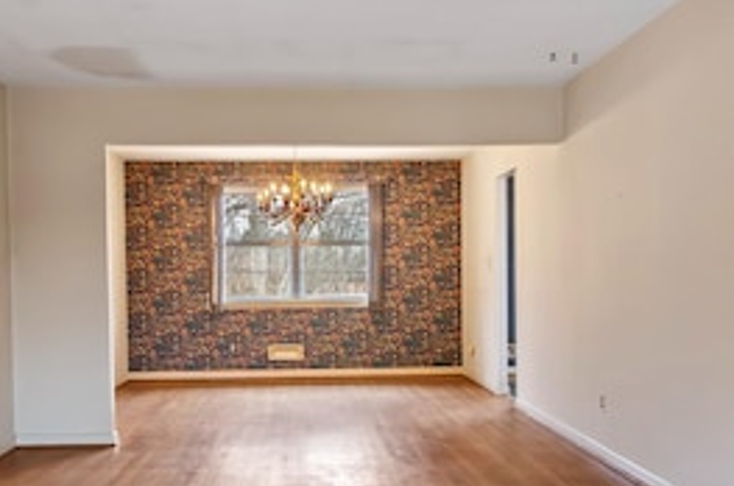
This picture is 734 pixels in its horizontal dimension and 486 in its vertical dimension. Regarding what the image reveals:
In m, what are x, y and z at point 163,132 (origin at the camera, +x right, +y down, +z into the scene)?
(-1.41, -0.75, 5.79)

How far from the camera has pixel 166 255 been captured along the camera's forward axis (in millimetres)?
9881

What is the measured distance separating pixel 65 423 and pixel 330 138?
8.98ft

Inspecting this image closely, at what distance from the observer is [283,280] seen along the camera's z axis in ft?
33.4

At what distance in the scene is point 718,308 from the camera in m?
3.86

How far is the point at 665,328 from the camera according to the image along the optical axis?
4.41 m

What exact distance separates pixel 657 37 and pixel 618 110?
0.63 m

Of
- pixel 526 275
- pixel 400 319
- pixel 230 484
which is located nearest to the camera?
pixel 230 484

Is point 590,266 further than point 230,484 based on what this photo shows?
Yes

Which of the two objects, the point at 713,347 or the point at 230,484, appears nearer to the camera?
the point at 713,347

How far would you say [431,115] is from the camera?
6.01m

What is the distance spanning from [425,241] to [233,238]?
2.33m

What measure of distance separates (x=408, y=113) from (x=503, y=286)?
9.92ft

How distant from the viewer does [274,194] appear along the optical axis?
905 centimetres

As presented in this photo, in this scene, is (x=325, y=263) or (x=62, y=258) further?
(x=325, y=263)

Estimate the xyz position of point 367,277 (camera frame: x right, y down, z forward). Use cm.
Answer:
(-1, 45, 1021)

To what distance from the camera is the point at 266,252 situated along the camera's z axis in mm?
10169

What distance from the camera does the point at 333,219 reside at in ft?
33.7

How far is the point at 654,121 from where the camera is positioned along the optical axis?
4594mm

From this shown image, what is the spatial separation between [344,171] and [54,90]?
469cm

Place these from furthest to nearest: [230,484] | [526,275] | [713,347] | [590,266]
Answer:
1. [526,275]
2. [590,266]
3. [230,484]
4. [713,347]

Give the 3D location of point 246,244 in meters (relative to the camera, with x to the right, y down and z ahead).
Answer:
(-1.47, 0.04, 10.14)

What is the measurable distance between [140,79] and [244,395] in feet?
13.3
